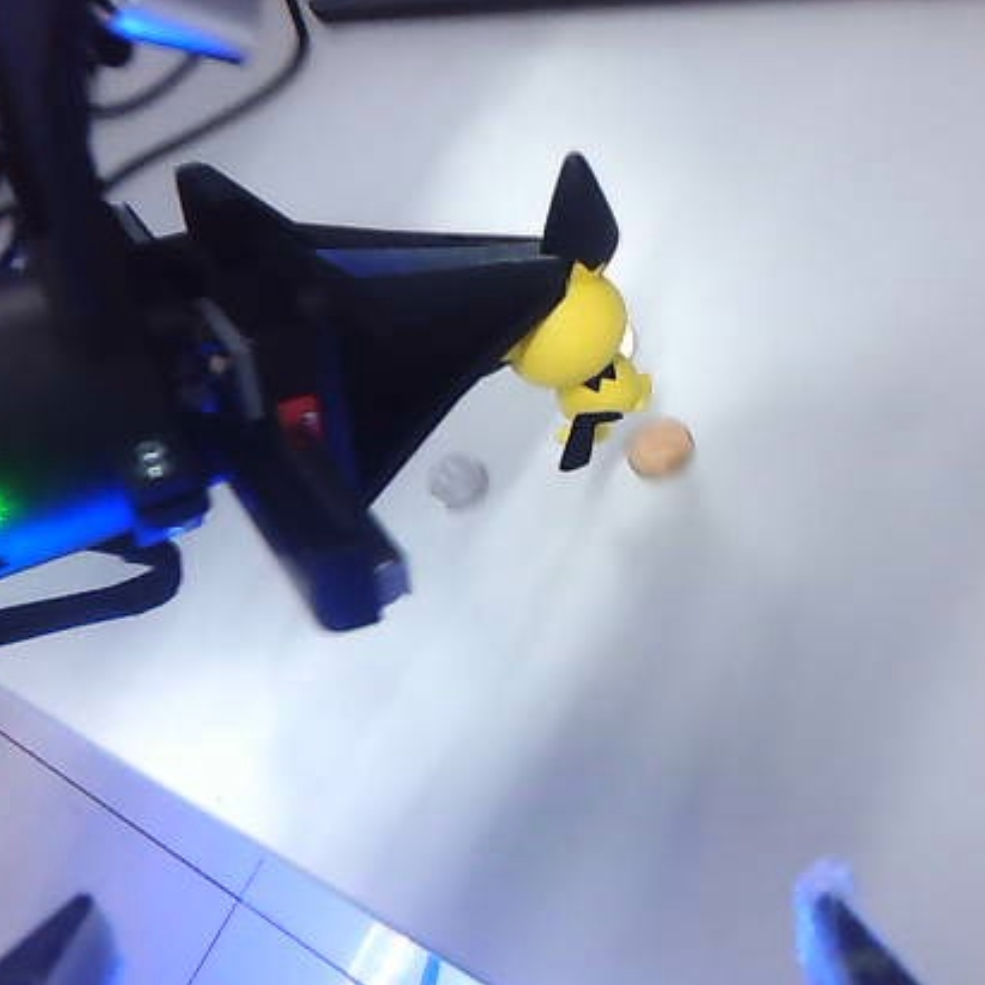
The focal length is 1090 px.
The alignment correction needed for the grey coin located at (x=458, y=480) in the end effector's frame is 2.8 cm to the left and 9.5 cm down.
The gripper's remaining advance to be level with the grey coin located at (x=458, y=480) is 22.9 cm.
